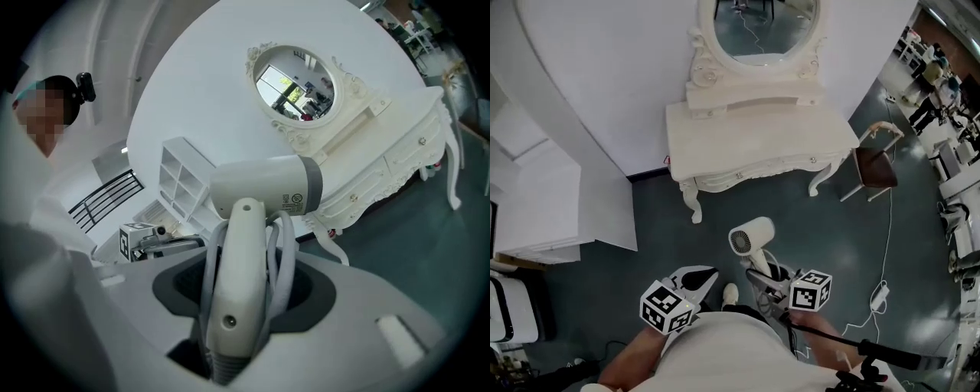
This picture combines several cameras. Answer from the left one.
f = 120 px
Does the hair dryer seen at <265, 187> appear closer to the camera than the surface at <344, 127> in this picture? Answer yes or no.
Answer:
Yes.
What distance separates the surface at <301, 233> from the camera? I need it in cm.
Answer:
126.1
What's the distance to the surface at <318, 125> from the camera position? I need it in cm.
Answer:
62.1
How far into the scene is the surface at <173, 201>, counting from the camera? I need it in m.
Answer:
1.494
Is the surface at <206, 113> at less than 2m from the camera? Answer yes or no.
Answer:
Yes.
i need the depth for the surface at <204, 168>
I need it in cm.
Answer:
112.0
